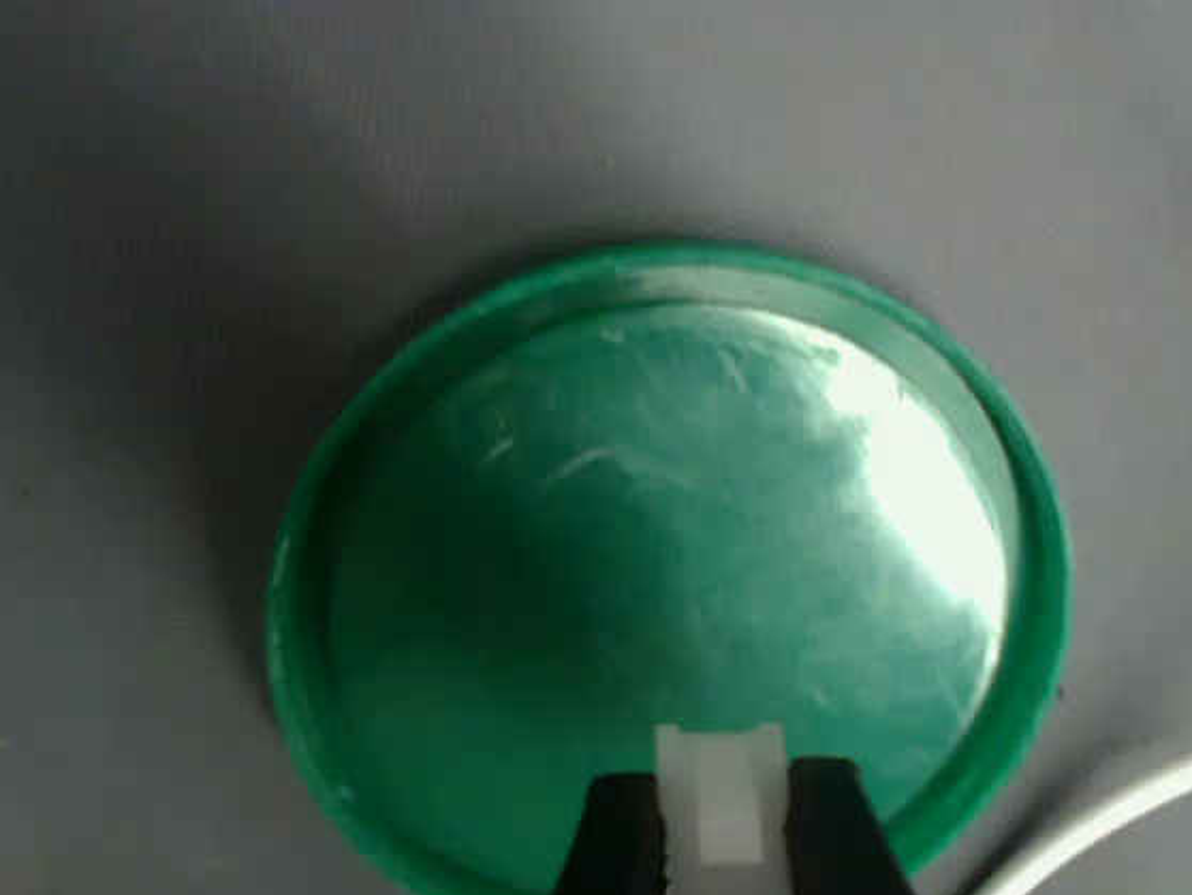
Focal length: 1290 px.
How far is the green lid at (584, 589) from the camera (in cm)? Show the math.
Real size ~ 8.8 cm
Endpoints: (268, 643), (1058, 509)
Size in the image = sqrt((1058 - 268)**2 + (643 - 509)**2) = 801 px
Depth = focal length * real size / size in the image = 1290 * 8.8 / 801 = 14.2 cm
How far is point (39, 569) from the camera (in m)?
0.142
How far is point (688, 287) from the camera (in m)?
0.130
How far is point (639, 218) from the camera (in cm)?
12.9
